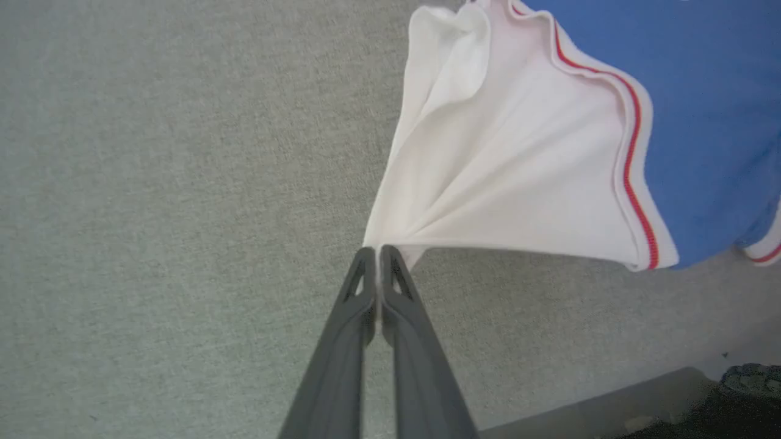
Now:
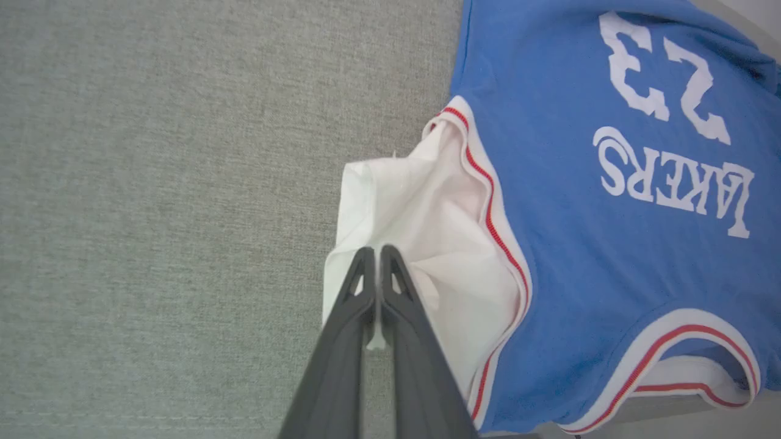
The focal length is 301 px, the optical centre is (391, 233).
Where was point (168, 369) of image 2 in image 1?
[382, 393]
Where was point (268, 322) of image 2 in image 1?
[448, 332]
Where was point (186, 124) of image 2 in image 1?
[322, 185]
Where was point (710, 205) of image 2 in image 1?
out of view
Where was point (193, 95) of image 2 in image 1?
[318, 159]
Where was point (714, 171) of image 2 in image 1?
out of view
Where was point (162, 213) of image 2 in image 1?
[333, 267]
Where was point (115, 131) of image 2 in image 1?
[270, 213]
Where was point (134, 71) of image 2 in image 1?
[264, 157]
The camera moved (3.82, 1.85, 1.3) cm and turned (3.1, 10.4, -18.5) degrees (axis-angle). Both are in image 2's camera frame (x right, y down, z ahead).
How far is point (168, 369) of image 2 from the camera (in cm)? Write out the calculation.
Match in image 1: (382, 393)
Lens distortion: small
With the camera's turn undone = (382, 393) rotated by (-3.1, -10.4, 18.5) degrees = (269, 400)
Parallax in x = 269 − 168 = 101 px
Pixels from centre = 269 − 391 = -122 px
Depth = (focal length × move right − pixels from centre × move ahead) ÷ parallax = (301 × 3.82 − (-122) × 1.3) ÷ 101 = (1149.82 − (-158.6)) ÷ 101 = 1308.42 ÷ 101 = 13.0 cm
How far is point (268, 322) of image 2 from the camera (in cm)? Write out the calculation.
Match in image 1: (448, 332)
Lens distortion: small
With the camera's turn undone = (448, 332) rotated by (-3.1, -10.4, 18.5) degrees = (357, 354)
Parallax in x = 357 − 268 = 89 px
Pixels from centre = 357 − 391 = -34 px
Depth = (focal length × move right − pixels from centre × move ahead) ÷ parallax = (301 × 3.82 − (-34) × 1.3) ÷ 89 = (1149.82 − (-44.2)) ÷ 89 = 1194.02 ÷ 89 = 13.4 cm
